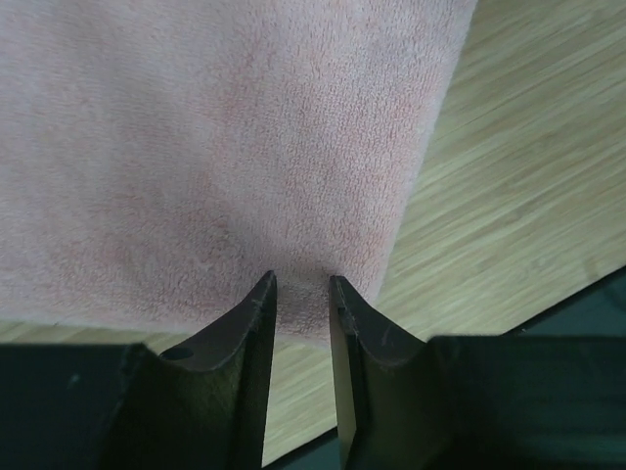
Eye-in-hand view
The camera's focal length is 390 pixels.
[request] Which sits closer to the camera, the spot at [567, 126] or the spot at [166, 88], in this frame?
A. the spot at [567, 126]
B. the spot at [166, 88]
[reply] B
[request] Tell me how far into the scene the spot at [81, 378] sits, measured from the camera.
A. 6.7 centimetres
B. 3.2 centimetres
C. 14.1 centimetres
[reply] B
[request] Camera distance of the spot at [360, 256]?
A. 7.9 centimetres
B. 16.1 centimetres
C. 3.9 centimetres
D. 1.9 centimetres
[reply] B
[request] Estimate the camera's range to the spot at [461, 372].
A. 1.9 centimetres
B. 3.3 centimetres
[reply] B
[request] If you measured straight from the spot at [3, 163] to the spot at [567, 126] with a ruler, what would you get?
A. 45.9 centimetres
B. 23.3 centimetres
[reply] B
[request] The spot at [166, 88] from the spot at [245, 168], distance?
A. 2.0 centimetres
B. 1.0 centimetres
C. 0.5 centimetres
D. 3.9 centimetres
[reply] D
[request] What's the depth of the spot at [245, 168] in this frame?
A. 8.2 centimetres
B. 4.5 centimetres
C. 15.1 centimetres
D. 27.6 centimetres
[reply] C
